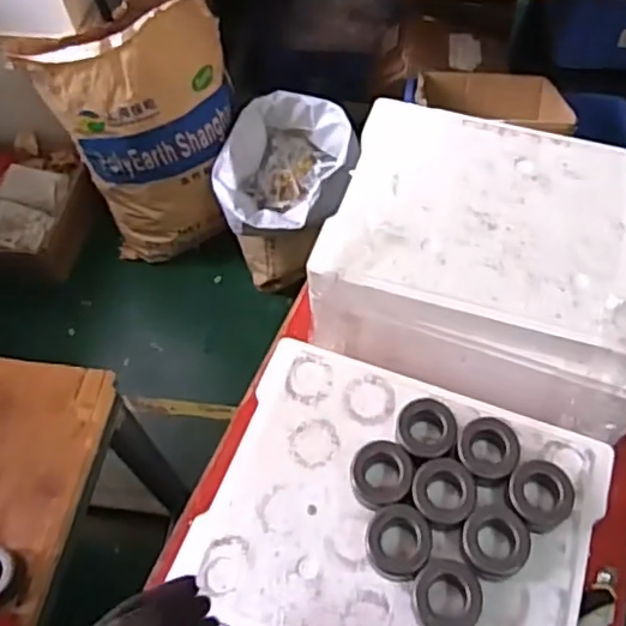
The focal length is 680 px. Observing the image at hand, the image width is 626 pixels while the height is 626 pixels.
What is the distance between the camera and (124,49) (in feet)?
4.412

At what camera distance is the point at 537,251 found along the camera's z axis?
0.724 metres

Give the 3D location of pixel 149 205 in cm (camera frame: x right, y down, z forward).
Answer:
(-38.4, -26.3, 164.2)

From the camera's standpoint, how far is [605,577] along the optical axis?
785 millimetres

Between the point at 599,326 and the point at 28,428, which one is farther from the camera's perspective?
the point at 28,428

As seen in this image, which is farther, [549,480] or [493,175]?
[493,175]

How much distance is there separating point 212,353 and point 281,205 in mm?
411

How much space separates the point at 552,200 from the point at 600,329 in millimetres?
166

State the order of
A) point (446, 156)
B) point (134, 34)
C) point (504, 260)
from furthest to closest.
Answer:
point (134, 34), point (446, 156), point (504, 260)

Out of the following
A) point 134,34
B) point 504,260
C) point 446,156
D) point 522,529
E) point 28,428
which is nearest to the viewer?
point 522,529

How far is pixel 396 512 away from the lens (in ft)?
2.164

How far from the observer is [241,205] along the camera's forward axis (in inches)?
60.98

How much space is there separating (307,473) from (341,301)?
0.587 feet

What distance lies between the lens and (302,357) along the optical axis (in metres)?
0.781

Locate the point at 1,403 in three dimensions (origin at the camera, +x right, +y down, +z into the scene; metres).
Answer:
(-0.423, 0.117, 1.000)

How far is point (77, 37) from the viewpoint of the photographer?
1446mm

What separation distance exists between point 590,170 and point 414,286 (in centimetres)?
27.0

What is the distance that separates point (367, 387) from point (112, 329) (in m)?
1.160

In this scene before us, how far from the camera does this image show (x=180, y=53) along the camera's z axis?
1.405 meters

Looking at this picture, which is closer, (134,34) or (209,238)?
(134,34)

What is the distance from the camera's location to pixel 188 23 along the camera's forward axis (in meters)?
1.395

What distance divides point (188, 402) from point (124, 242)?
45.2 centimetres

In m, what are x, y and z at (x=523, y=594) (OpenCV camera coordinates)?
(0.197, 0.256, 0.657)
